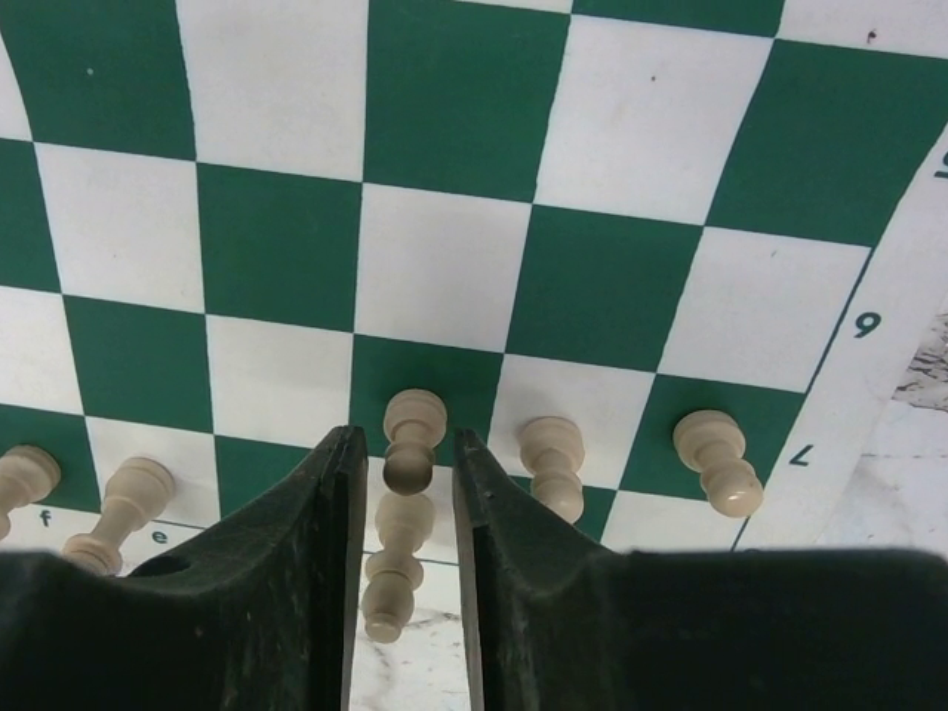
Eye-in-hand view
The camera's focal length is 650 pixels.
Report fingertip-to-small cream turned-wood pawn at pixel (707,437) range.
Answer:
2.8 inches
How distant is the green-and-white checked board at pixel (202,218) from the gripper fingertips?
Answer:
2.7 inches
